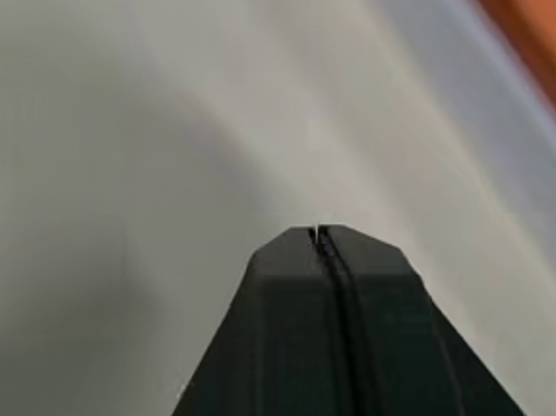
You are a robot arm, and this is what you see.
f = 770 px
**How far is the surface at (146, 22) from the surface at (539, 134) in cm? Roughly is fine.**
about 7 cm

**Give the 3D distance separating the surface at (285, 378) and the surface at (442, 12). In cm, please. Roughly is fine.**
about 9 cm

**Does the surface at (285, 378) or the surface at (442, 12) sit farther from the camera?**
the surface at (442, 12)

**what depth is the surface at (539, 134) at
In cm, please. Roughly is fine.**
about 13 cm

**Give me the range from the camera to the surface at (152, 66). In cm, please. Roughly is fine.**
about 13 cm

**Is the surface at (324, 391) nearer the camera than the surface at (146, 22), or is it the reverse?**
the surface at (324, 391)

